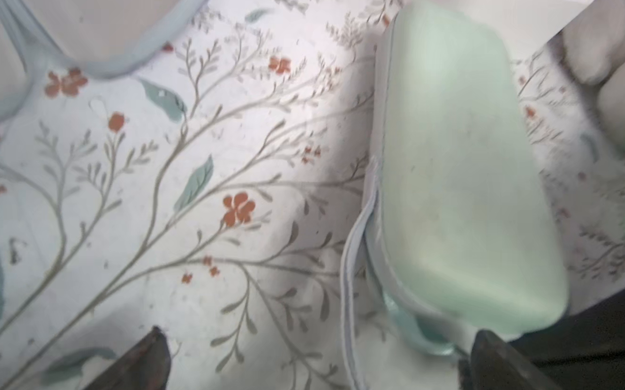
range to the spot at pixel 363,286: 0.143 metres
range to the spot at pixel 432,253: 0.107 metres
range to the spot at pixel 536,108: 0.236 metres
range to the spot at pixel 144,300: 0.122 metres
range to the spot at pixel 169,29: 0.143 metres
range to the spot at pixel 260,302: 0.131 metres
